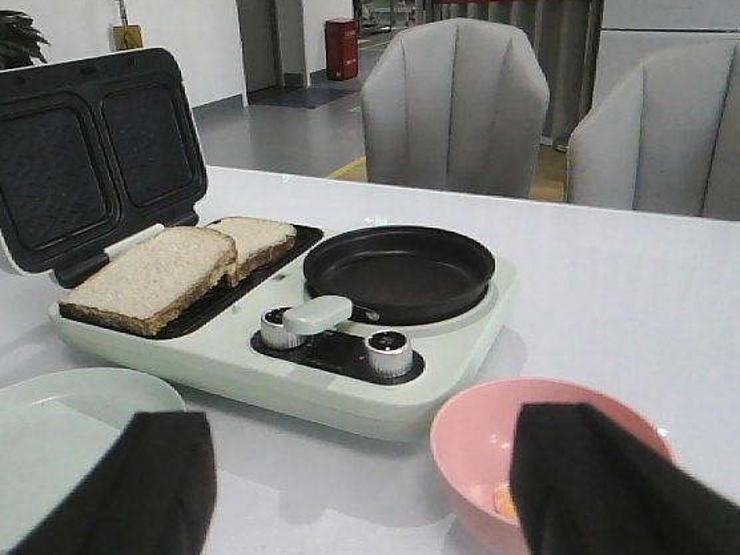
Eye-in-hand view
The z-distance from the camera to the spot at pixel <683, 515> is 3 inches.
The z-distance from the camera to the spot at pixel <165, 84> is 27 inches.
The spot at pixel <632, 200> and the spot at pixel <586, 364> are 33 inches apart.
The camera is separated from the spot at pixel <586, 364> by 22 inches.
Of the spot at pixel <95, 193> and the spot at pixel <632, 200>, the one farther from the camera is the spot at pixel <632, 200>.
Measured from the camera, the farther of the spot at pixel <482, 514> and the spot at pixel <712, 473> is the spot at pixel <712, 473>.
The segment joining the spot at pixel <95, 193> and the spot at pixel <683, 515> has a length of 24 inches.
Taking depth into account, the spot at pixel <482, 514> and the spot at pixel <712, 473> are 8 inches apart.
